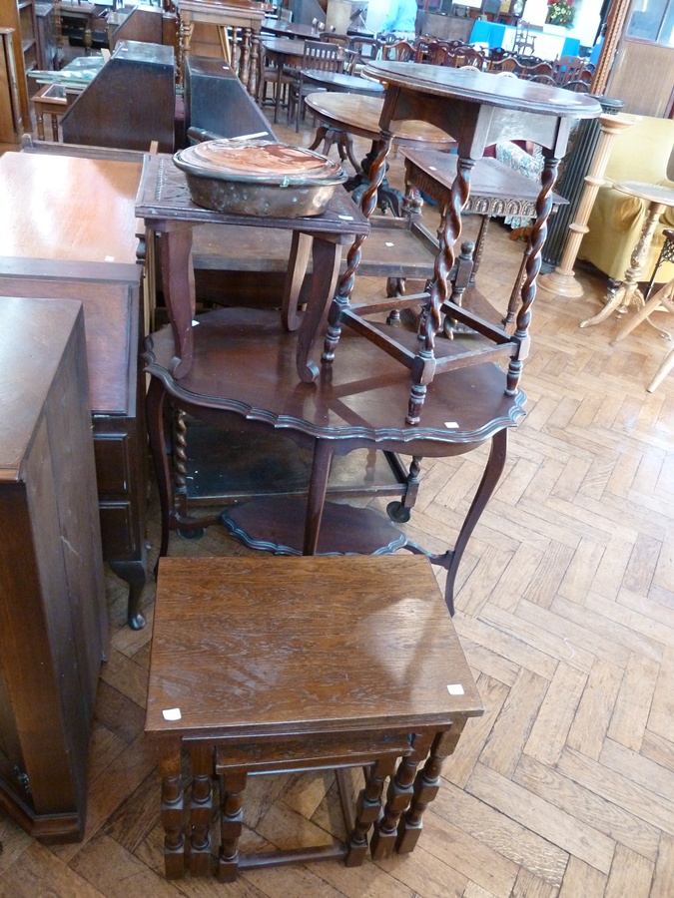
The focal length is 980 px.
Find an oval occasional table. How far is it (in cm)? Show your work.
Position in the image: (472, 132)
Edge pixels: (415, 422), (487, 75)
Span in the image = √((487 - 415)² + (422 - 75)²) = 354 px
True span ≈ 70.0 cm
Distance = focal length · true span / span in the image = 980 · 70.0 / 354 = 193.8 cm
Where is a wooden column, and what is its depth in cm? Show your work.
Position in the image: (580, 227)
Edge pixels: (556, 293), (616, 116)
Span in the image = √((616 - 556)² + (293 - 116)²) = 187 px
True span ≈ 91.8 cm
Distance = focal length · true span / span in the image = 980 · 91.8 / 187 = 481.1 cm
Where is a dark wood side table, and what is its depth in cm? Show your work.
Position in the image: (322, 426)
Edge pixels: (148, 393), (501, 465)
Span in the image = √((501 - 148)² + (465 - 393)²) = 360 px
True span ≈ 79.9 cm
Distance = focal length · true span / span in the image = 980 · 79.9 / 360 = 217.5 cm
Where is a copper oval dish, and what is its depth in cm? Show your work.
Position in the image: (259, 179)
Edge pixels: (175, 163), (340, 183)
Span in the image = √((340 - 175)² + (183 - 163)²) = 166 px
True span ≈ 31.0 cm
Distance = focal length · true span / span in the image = 980 · 31.0 / 166 = 183.0 cm
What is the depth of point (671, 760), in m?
2.293
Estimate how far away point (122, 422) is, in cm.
200.8
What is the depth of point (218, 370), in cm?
214.2
